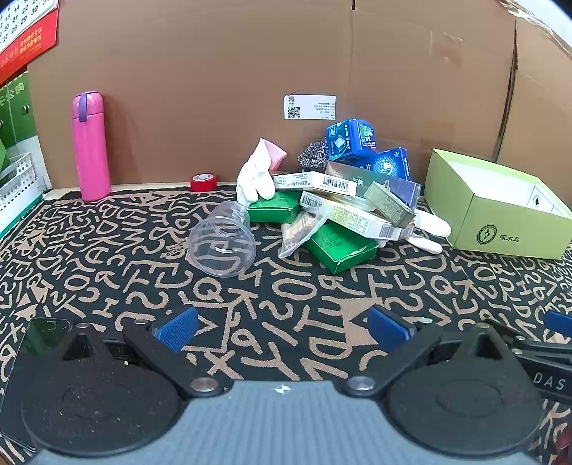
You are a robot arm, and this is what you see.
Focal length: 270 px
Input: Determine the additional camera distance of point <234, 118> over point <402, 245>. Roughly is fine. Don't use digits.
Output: three inches
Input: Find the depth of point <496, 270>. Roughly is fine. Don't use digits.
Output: eleven inches
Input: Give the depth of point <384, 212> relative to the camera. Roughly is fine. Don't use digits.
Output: eleven inches
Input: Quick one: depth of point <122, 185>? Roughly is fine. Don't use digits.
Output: eighteen inches
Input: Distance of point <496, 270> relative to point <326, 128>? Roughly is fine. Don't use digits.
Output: thirteen inches
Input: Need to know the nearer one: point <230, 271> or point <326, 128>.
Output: point <230, 271>
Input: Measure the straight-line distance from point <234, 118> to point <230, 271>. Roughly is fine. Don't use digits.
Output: ten inches
